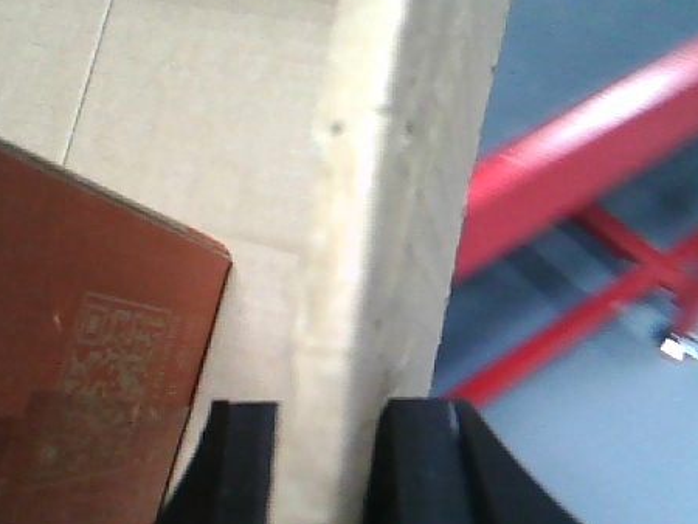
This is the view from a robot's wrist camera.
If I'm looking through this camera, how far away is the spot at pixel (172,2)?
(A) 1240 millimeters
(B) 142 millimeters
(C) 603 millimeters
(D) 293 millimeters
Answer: (D) 293 millimeters
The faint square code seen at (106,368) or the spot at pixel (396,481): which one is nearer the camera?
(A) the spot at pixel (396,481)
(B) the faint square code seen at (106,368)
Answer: (A) the spot at pixel (396,481)
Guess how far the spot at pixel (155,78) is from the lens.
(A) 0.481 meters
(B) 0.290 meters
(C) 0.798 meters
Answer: (B) 0.290 meters
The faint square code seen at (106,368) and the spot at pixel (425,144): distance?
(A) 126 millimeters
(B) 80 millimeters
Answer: (A) 126 millimeters
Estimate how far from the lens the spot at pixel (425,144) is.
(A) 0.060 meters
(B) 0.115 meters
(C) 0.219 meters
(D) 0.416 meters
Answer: (B) 0.115 meters
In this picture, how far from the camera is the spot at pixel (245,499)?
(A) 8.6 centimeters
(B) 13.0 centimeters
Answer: (A) 8.6 centimeters
